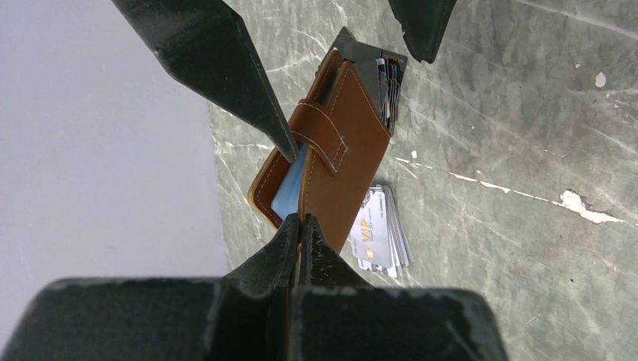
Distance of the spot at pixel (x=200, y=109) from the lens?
61.7 cm
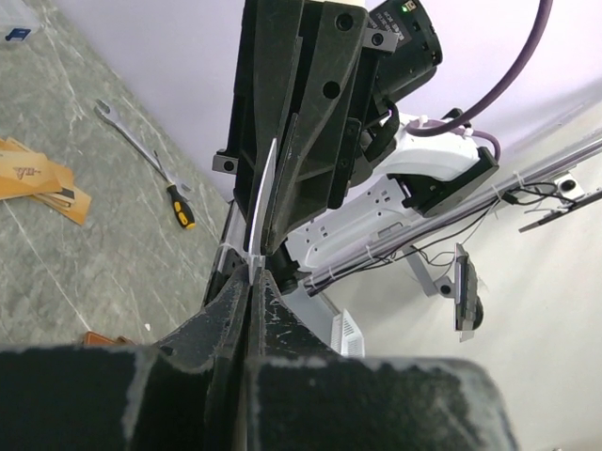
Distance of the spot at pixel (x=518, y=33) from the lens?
78.7 cm
